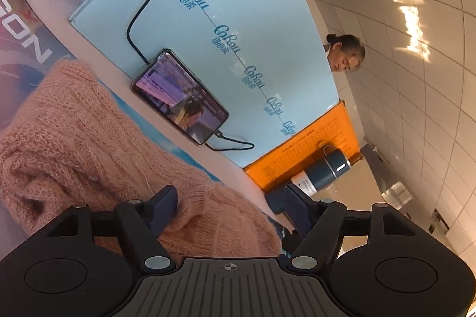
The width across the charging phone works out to 7.3 cm.
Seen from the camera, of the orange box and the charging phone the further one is the orange box.
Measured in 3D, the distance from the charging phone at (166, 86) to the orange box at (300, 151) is 37.9 cm.
